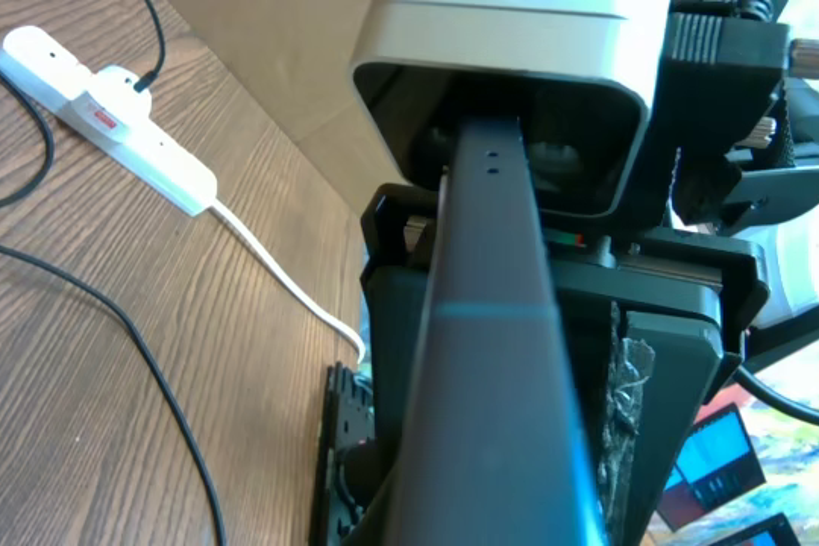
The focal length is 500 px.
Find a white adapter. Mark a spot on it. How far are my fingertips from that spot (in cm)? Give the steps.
Where the fingertips would meet: at (446, 448), depth: about 9.5 cm
White adapter: at (91, 99), depth: about 41.9 cm
Ahead = object depth - fingertip depth = 41.9 - 9.5 = 32.4 cm
Right of the fingertips: about -30.8 cm
Down from the fingertips: about -18.4 cm
Total distance = sqrt(ahead^2 + right^2 + down^2) = sqrt(32.4^2 + (-30.8)^2 + (-18.4)^2) = 48.3 cm
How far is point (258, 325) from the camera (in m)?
0.54
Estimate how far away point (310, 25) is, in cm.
74.2
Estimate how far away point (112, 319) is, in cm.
39.0
